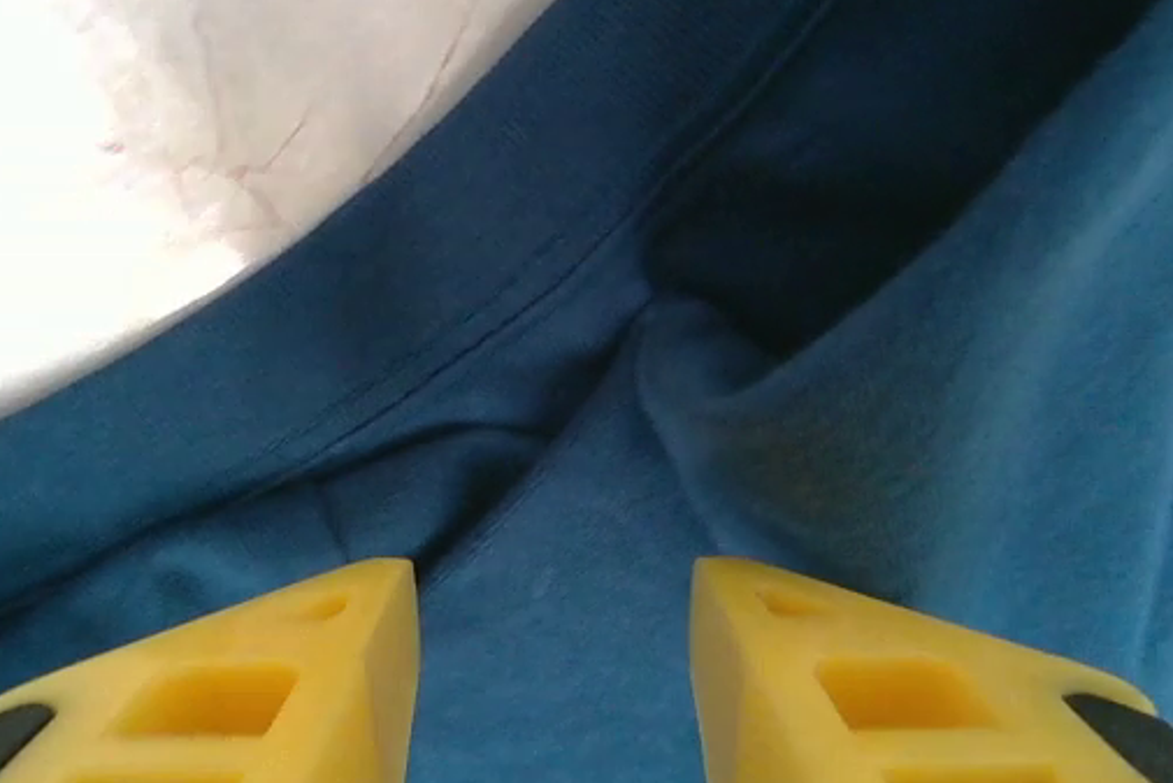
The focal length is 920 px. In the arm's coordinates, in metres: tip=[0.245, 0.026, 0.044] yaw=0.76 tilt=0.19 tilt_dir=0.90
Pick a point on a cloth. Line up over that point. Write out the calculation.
Cloth: pixel (804, 259)
Spot straight below the gripper: (521, 481)
Gap right in the image ≈ 0.033 m
Gap up in the image ≈ 0.026 m
Image right, in the arm's axes = (cos(yaw), sin(yaw)) = (cos(0.76), sin(0.76)) = (0.725, 0.689)
Image up, in the arm's axes = (-sin(yaw), cos(yaw)) = (-0.689, 0.725)
Move = gap right · image right + gap up · image up = 0.033 · (0.725, 0.689) + 0.026 · (-0.689, 0.725) = (0.006, 0.042) m
Goal = tip + move = (0.245, 0.026) + (0.006, 0.042) = (0.251, 0.068) m
Length of the move = √(0.006² + 0.042²) = 0.042 m
Lined up already (within 0.02 m)? 0.042 ≥ 0.02, so no
